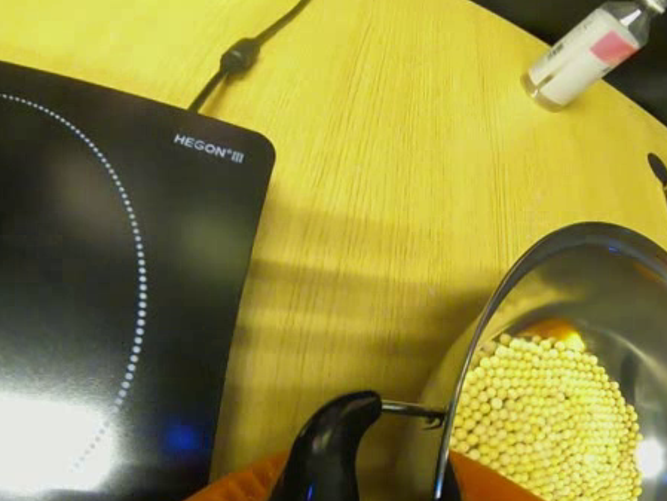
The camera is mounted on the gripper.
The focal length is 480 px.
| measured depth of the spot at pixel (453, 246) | 32.6 centimetres. |
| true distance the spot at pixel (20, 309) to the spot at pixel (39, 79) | 13.1 centimetres. |
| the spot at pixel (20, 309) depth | 15.0 centimetres. |
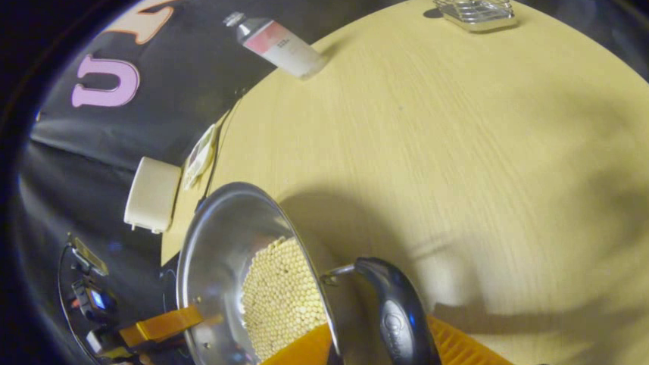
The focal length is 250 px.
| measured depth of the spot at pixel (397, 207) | 18.1 centimetres. |
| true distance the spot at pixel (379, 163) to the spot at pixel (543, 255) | 15.4 centimetres. |
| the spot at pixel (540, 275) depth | 9.2 centimetres. |
